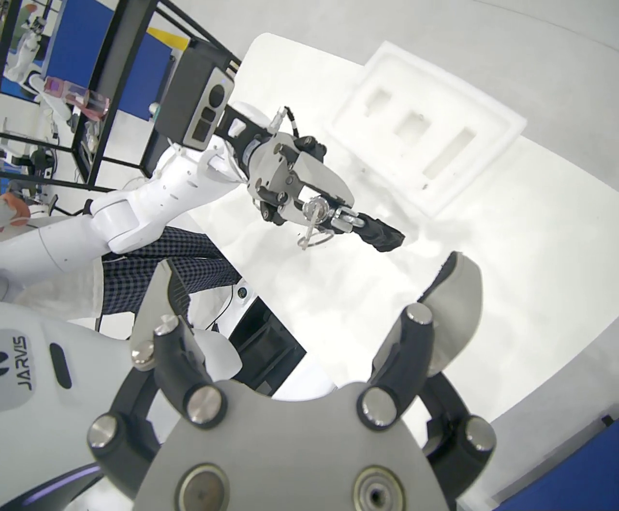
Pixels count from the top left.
How far into the scene is the white table at 532,217, counting from the camera in cm? Answer: Approximately 35.4 cm.
Quick check: how far is the foam tray at 483,121 from pixel 487,159 in cm? Answer: Approximately 6.7 cm.
Please give distance of the white table at 532,217 from pixel 110,327. Use cm. Answer: Approximately 258.9 cm.
What's the depth to the foam tray at 483,121 in cm? Answer: Approximately 36.4 cm.
Could you work out the distance between pixel 245,239 and the lock at 379,234 in cm? Answer: Approximately 51.1 cm.
Judging from the image, how far is the key at 314,217 from pixel 261,315 in cm? Answer: Approximately 91.4 cm.
what is distance of the key at 314,217 to the camera
Use cm. Answer: Approximately 16.4 cm.
